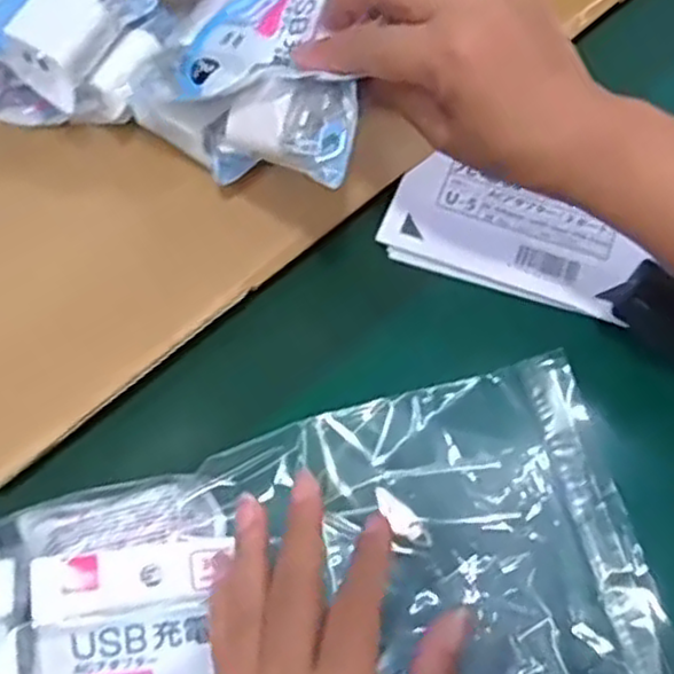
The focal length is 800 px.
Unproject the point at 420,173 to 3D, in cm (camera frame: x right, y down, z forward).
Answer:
(5.0, -9.4, 46.7)

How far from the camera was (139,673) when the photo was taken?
0.344m

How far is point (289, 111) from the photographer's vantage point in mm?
366

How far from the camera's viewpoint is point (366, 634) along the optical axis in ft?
0.932

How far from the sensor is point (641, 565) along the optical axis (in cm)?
37.4

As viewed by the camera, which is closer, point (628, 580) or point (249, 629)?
point (249, 629)

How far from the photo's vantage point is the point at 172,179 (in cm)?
47.5

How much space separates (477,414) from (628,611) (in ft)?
0.398

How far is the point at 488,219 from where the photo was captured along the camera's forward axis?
1.508 ft

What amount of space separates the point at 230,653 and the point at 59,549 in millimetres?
98

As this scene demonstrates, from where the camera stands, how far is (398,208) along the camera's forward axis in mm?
462

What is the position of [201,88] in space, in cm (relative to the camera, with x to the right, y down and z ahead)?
(-6.3, -11.8, 39.8)

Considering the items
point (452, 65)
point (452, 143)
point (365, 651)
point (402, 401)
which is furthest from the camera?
point (402, 401)

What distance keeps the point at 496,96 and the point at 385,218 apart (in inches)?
5.47

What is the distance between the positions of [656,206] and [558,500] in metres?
0.153

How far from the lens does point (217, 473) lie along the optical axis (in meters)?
0.403

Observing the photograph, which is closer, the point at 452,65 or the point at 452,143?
the point at 452,65

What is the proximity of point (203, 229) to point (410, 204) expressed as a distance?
0.386 ft

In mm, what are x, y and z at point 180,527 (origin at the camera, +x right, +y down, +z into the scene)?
(-69, 87, 366)

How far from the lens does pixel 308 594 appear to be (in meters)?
0.297

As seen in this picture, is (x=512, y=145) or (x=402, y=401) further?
(x=402, y=401)

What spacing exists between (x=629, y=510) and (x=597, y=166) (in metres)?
0.170

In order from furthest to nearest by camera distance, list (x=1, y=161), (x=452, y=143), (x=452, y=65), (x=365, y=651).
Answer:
1. (x=1, y=161)
2. (x=452, y=143)
3. (x=452, y=65)
4. (x=365, y=651)
